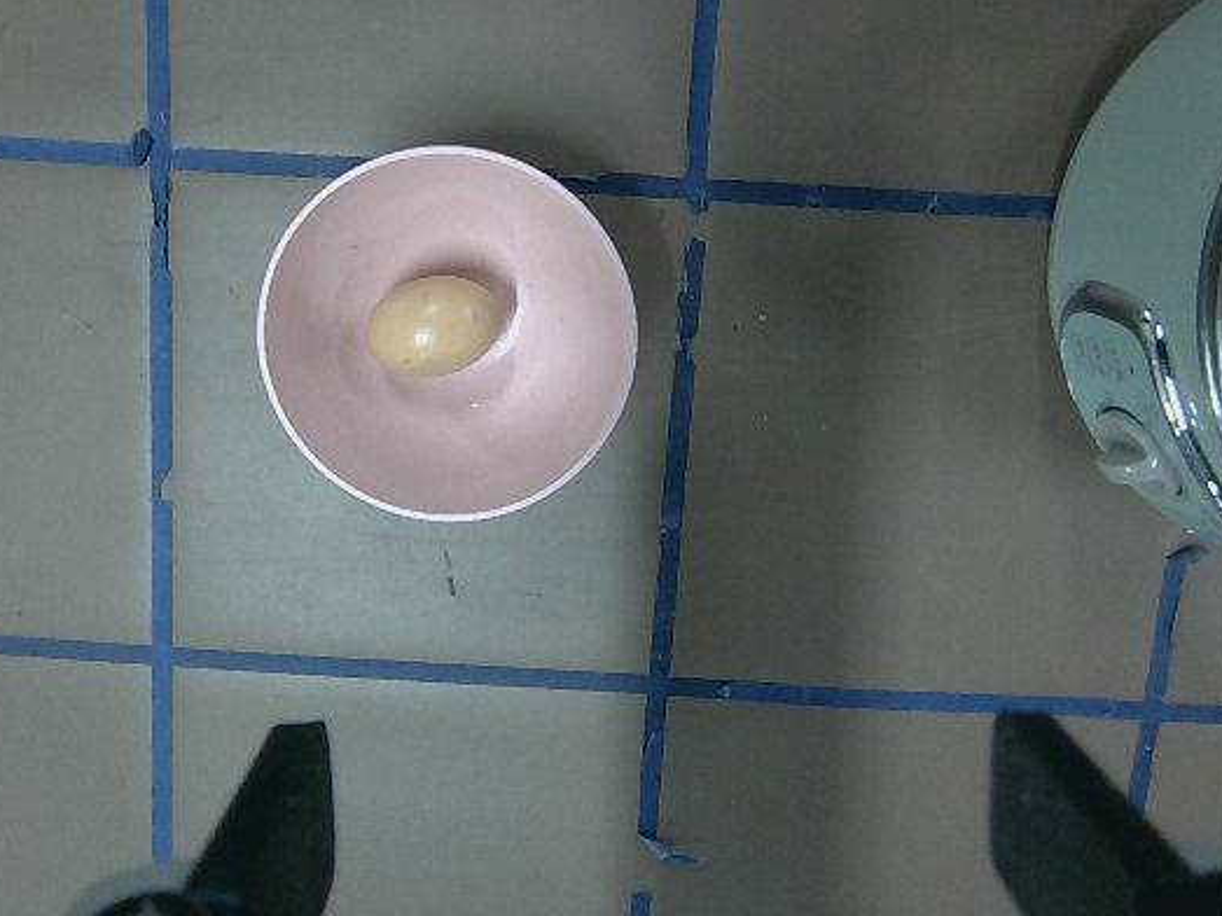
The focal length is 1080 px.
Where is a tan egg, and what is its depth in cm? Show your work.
Pixel: (435, 325)
Edge pixels: (368, 325), (501, 325)
Size in pixels = 501 − 368 = 133 px
Real size ≈ 5.7 cm
Depth = focal length × real size / size in pixels = 1080 × 5.7 / 133 = 46.3 cm
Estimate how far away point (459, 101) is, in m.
0.474
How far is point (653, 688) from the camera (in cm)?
52.1
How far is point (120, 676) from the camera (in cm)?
52.3
